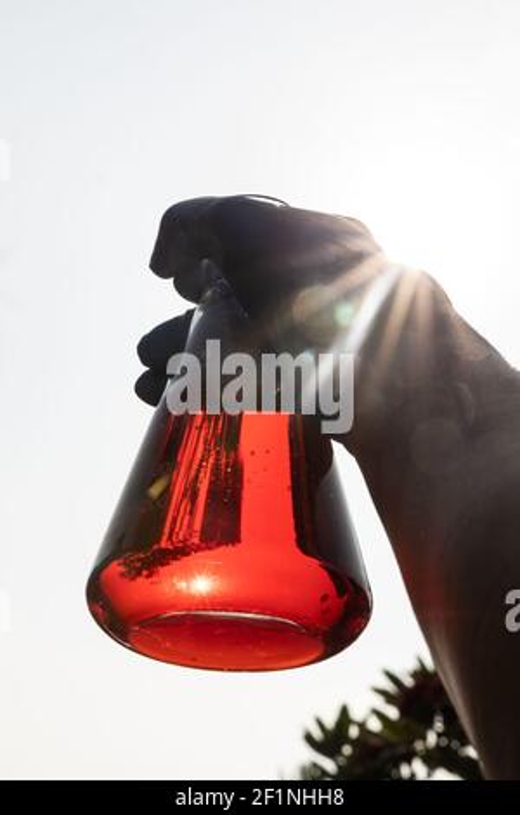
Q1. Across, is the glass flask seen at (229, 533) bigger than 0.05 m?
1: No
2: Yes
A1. 2

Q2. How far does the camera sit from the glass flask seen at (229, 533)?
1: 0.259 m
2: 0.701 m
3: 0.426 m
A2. 3

